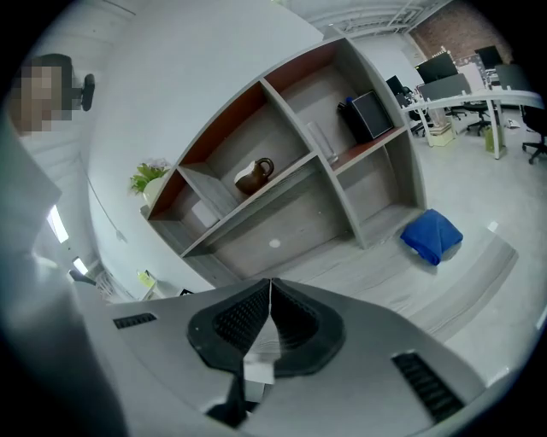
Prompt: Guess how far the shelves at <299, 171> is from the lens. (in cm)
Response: 38.9 centimetres

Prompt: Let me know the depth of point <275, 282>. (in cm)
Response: 10.0 centimetres

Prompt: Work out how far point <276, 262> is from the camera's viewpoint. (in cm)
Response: 59.5 centimetres

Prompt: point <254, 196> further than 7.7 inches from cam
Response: Yes

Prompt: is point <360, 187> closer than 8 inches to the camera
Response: No

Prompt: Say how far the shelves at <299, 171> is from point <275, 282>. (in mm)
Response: 358 millimetres

